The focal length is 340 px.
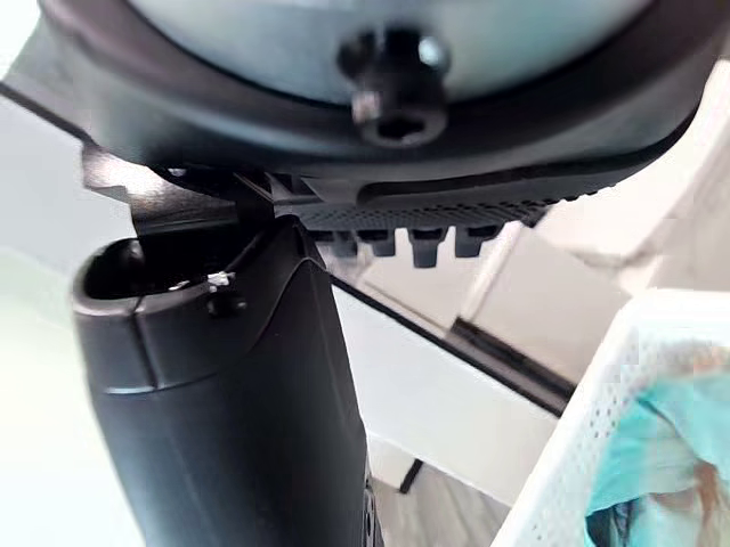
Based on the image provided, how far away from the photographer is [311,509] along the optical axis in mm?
70

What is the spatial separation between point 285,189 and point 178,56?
0.030 meters

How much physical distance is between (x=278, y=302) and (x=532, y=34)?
0.051m

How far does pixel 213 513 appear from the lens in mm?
57

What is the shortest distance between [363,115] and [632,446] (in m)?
0.321

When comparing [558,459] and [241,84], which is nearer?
[241,84]

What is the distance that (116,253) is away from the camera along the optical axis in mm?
61

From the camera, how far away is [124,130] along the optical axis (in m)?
0.051

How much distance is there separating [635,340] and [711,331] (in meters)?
0.044

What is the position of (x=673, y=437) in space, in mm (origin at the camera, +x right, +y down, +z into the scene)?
(216, 114, 243)

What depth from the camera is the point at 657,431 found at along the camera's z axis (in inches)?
9.77

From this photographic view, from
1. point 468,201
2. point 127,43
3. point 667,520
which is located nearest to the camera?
point 127,43

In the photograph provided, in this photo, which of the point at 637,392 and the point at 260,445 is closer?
the point at 260,445

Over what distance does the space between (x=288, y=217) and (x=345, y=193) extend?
0.012 m

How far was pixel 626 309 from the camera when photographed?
0.859 ft

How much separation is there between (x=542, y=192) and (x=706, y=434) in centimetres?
28.5

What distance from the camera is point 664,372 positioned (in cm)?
25.4

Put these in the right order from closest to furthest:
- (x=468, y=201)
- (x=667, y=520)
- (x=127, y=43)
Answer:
1. (x=127, y=43)
2. (x=468, y=201)
3. (x=667, y=520)

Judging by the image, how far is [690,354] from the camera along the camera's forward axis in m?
0.242

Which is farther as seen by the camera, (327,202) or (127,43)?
(327,202)

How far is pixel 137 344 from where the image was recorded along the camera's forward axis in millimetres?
46

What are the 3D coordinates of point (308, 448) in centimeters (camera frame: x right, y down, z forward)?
(-1.2, 3.3, 6.7)

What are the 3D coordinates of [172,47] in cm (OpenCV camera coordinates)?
(-2.5, -2.9, 4.3)
